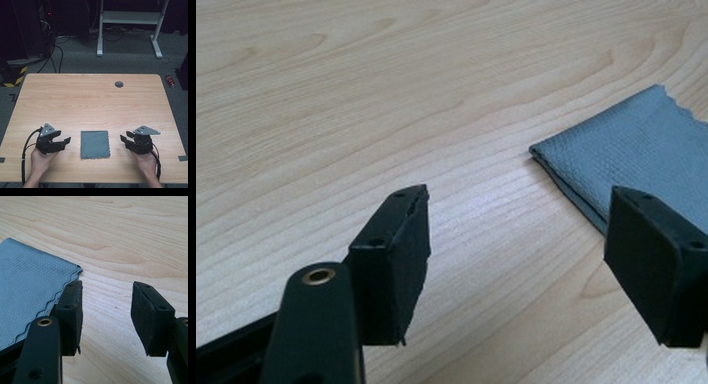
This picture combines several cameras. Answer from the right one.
camera-to-cloth near [676, 181] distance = 18.4 centimetres
point [633, 200] / the cloth near [676, 181] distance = 12.7 centimetres
camera range to point [243, 170] = 17.5 centimetres
